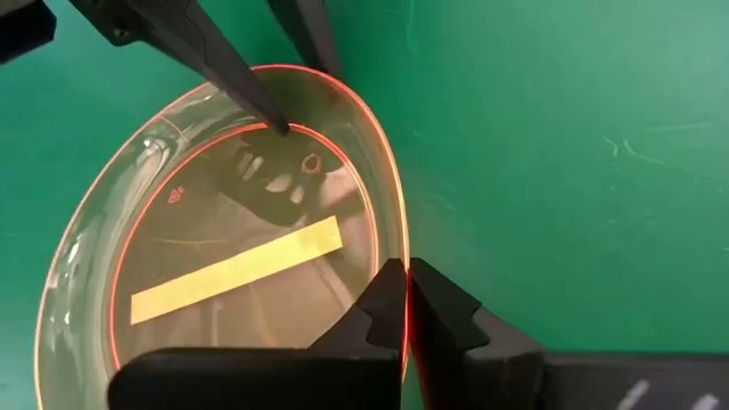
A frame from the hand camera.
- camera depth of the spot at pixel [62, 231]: 18.6 centimeters
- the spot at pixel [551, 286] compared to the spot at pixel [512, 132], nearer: the spot at pixel [551, 286]
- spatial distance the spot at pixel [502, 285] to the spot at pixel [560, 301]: 1.7 centimeters
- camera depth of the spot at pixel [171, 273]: 15.4 centimeters
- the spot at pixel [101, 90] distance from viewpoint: 22.3 centimeters
